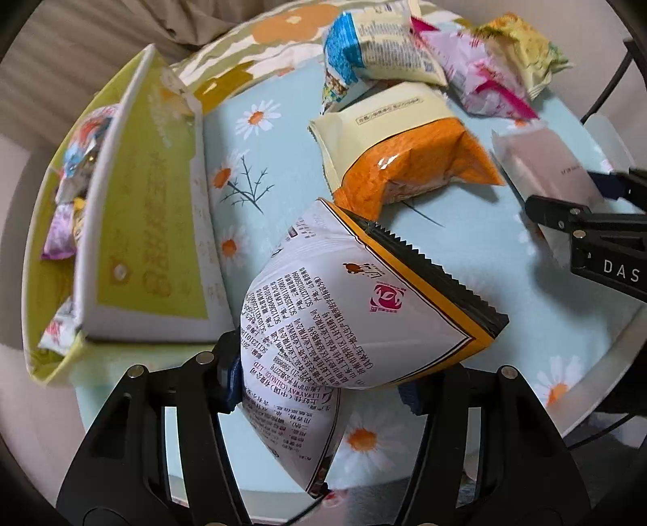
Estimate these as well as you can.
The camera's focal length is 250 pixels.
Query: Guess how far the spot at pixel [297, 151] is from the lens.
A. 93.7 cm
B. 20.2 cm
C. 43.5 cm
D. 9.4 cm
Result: B
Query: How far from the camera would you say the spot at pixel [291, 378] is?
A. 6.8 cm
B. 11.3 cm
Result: A
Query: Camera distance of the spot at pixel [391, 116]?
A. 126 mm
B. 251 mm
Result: A
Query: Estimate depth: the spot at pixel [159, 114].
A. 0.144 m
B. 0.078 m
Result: A
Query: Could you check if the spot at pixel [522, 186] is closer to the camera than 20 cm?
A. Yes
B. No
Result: A
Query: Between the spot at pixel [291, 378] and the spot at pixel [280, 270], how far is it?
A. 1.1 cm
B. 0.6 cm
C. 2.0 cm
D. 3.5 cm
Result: D
